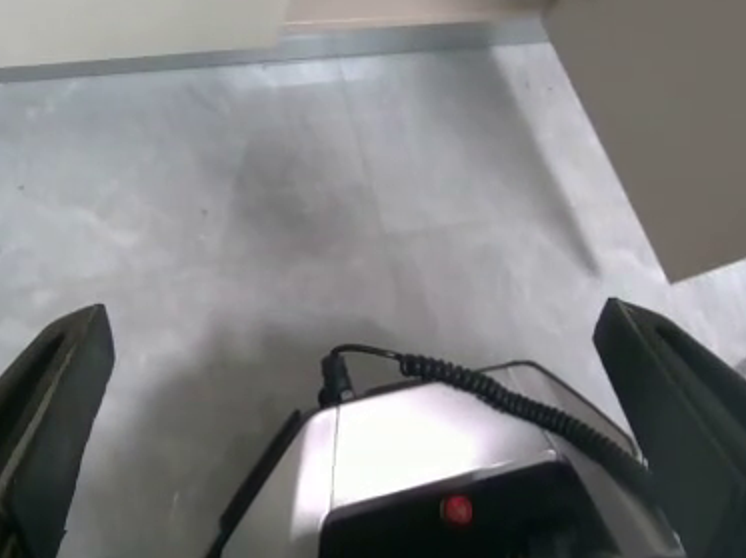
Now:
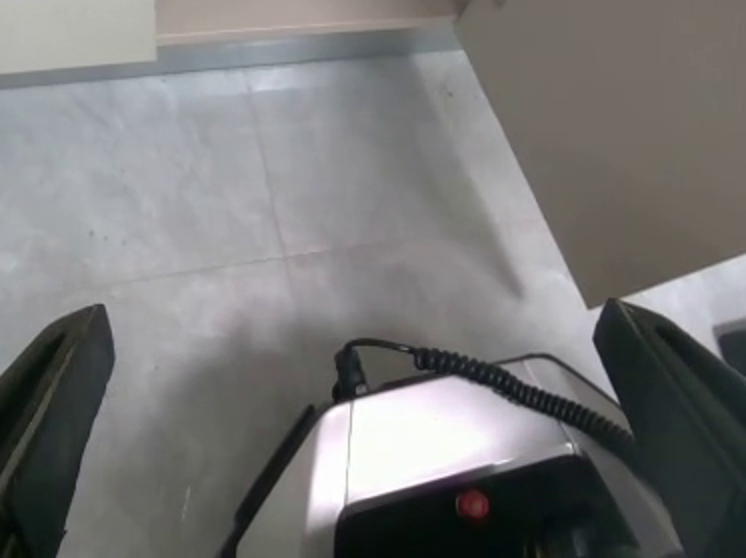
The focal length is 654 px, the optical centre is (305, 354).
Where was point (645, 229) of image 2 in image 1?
[737, 204]
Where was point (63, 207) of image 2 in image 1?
[177, 186]
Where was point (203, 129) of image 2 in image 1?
[303, 114]
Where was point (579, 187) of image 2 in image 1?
[667, 168]
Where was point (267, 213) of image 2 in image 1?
[364, 194]
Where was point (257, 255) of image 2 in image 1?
[356, 233]
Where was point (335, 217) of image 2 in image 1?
[426, 198]
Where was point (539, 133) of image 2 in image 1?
[626, 119]
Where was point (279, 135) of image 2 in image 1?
[372, 121]
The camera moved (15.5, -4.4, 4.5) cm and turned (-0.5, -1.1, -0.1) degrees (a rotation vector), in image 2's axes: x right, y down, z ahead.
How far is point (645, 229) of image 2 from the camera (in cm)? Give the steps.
Match in image 1: (737, 204)
Lens distortion: too large to triangulate
Depth by eye ≈ 68.8 cm
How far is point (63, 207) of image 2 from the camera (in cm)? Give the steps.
Match in image 1: (177, 186)
Lens distortion: small
With the camera's turn undone = (177, 186) rotated by (0.5, 1.1, 0.1) degrees = (190, 180)
Parallax in x = 190 - 63 = 127 px
Pixels from centre = 190 - 305 = -115 px
Depth = (focal length · move right - pixels from centre · move ahead) / parallax = (654 · 15.5 - (-115) · 4.5) / 127 = (10137 - (-517.5)) / 127 = 10654.5 / 127 = 83.9 cm
